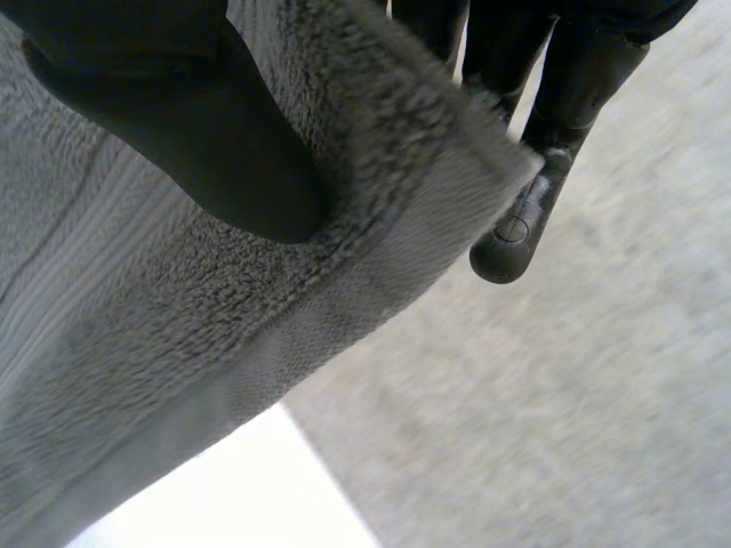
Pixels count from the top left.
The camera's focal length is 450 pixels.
[INFO] point (368, 437) depth (mm): 742
[INFO] depth to point (564, 348) (mm): 683
[INFO] point (728, 327) to point (688, 367) dist (mm): 78
[INFO] estimated depth of point (682, 299) (mm): 651
[INFO] viewer distance to point (555, 484) (mm): 677
[INFO] point (682, 299) to point (368, 437) dist (mm): 522
